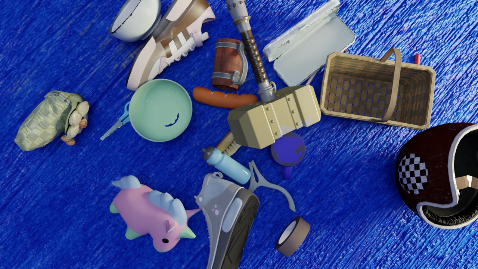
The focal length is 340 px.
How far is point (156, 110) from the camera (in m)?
0.80
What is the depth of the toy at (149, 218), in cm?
78.1
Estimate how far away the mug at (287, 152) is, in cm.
81.7
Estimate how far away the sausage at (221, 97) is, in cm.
85.6
